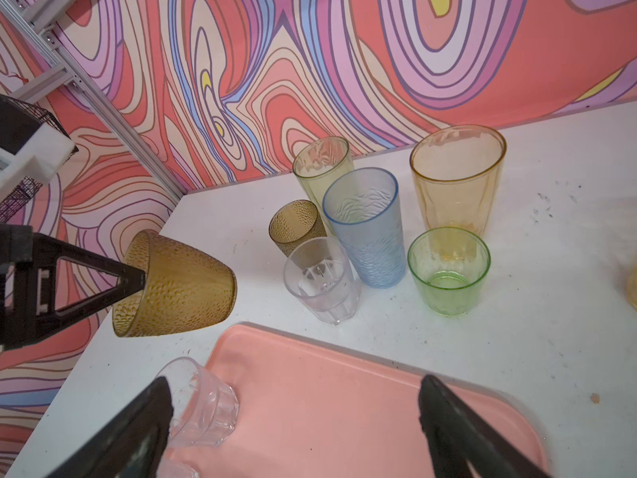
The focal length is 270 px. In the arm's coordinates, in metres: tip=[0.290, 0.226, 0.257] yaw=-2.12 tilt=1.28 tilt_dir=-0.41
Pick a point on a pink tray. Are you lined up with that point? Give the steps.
Pink tray: at (328, 419)
Going straight down, the gripper lands at: (397, 472)
Offset right in the picture ≈ -0.062 m
Offset up in the picture ≈ 0.046 m
Picture right, in the arm's axes = (cos(yaw), sin(yaw)) = (cos(-2.12), sin(-2.12)) = (-0.522, -0.853)
Picture up, in the arm's axes = (-sin(yaw), cos(yaw)) = (0.853, -0.522)
Move = offset right · picture right + offset up · picture up = -0.062 · (-0.522, -0.853) + 0.046 · (0.853, -0.522) = (0.072, 0.029) m
Target = tip + move = (0.290, 0.226) + (0.072, 0.029) = (0.362, 0.255) m
Length of the move = √(0.072² + 0.029²) = 0.078 m
Lined up (within 0.02 m)? 0.078 ≥ 0.02, so no
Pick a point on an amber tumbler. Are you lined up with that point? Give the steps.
Amber tumbler: at (187, 297)
Going straight down, the gripper lands at: (397, 472)
Offset right in the picture ≈ -0.095 m
Offset up in the picture ≈ 0.080 m
Picture right, in the arm's axes = (cos(yaw), sin(yaw)) = (cos(-2.12), sin(-2.12)) = (-0.522, -0.853)
Picture up, in the arm's axes = (-sin(yaw), cos(yaw)) = (0.853, -0.522)
Move = offset right · picture right + offset up · picture up = -0.095 · (-0.522, -0.853) + 0.080 · (0.853, -0.522) = (0.118, 0.039) m
Target = tip + move = (0.290, 0.226) + (0.118, 0.039) = (0.408, 0.265) m
Length of the move = √(0.118² + 0.039²) = 0.124 m
Lined up (within 0.02 m)? 0.124 ≥ 0.02, so no
